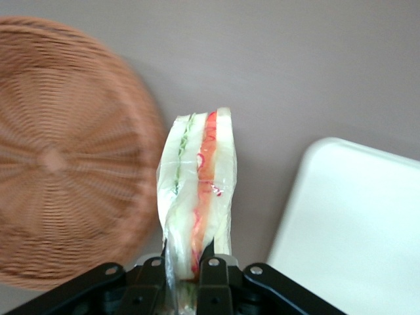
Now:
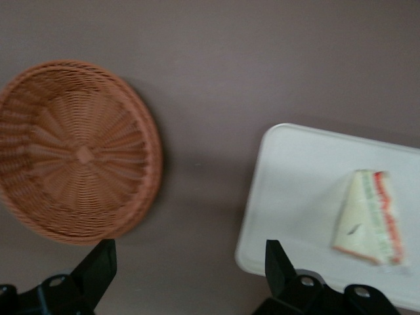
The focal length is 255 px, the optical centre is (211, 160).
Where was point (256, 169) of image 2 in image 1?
[292, 196]
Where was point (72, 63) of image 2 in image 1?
[40, 24]
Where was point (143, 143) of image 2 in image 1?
[138, 150]
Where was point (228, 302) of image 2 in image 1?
out of view
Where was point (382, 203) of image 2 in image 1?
out of view
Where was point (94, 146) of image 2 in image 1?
[69, 148]
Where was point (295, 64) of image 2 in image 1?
[359, 59]
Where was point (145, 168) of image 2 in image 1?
[139, 186]
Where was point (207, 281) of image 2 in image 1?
out of view
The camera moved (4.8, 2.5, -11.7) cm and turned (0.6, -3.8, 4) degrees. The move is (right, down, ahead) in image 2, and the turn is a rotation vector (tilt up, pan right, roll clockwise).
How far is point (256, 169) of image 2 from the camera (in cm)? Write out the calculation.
In image 1: (292, 196)
Lens distortion: small
Without the rotation = (292, 196) rotated by (-0.6, 3.8, -4) degrees = (314, 193)
Disparity in x = 314 - 256 = 58 px
Pixels from centre = 314 - 211 = 103 px
Depth = (focal length × move right - pixels from centre × move ahead) / disparity = (255 × 4.8 - 103 × (-11.7)) / 58 = (1224 - (-1205.1)) / 58 = 2429.1 / 58 = 41.9 cm
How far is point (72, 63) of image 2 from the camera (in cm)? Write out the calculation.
In image 1: (40, 24)
Lens distortion: small
Without the rotation = (40, 24) rotated by (-0.6, 3.8, -4) degrees = (56, 44)
Disparity in y = 44 - 63 = -19 px
Pixels from centre = 44 - 160 = -116 px
Depth = (focal length × move down - pixels from centre × move ahead) / disparity = (255 × 2.5 - (-116) × (-11.7)) / (-19) = (637.5 - 1357.2) / (-19) = -719.7 / (-19) = 37.9 cm
